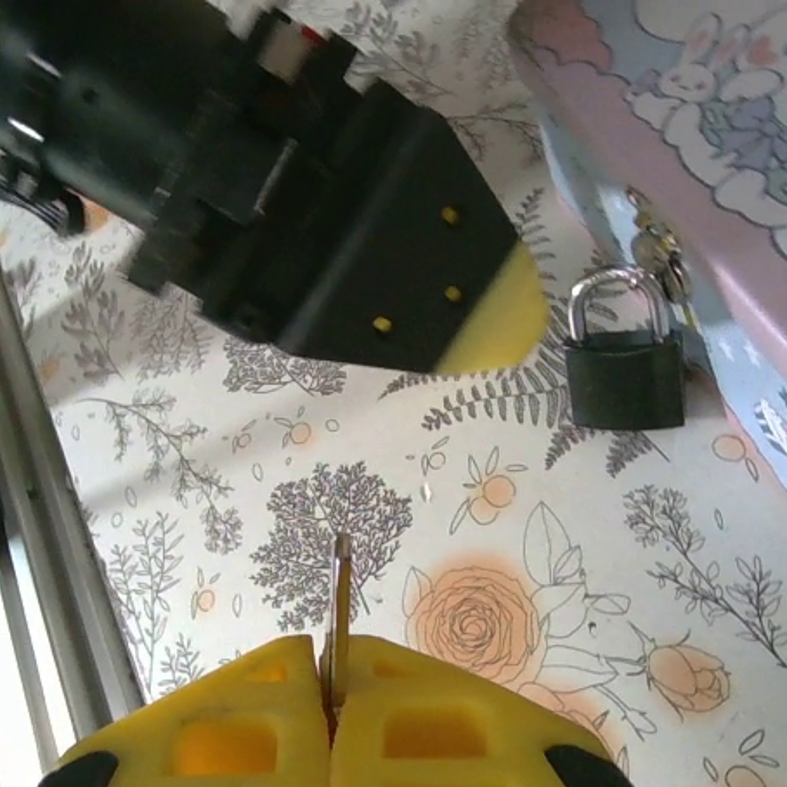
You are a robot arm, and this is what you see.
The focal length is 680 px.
The padlock near [624, 377] sits 139 mm from the gripper's fingertips.
